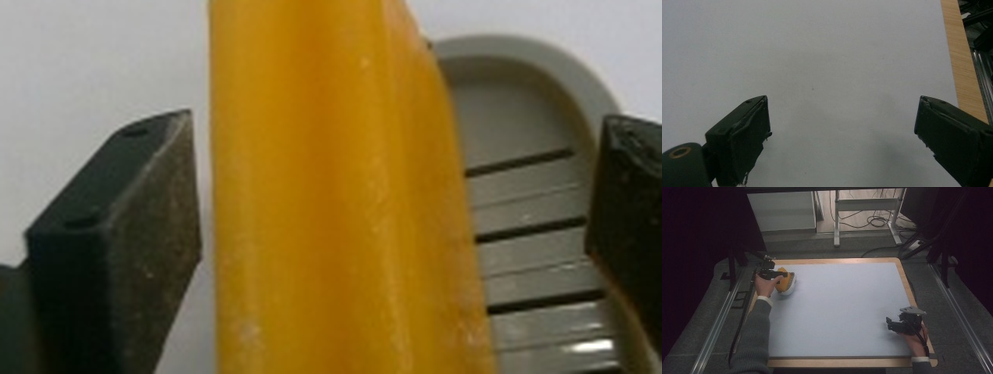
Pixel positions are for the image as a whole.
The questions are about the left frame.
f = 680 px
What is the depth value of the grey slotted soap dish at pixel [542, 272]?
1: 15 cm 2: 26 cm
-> 1
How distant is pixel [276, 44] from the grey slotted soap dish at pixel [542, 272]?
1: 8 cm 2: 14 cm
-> 1
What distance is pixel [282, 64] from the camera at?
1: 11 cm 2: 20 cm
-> 1
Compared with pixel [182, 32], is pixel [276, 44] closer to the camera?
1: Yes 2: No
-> 1
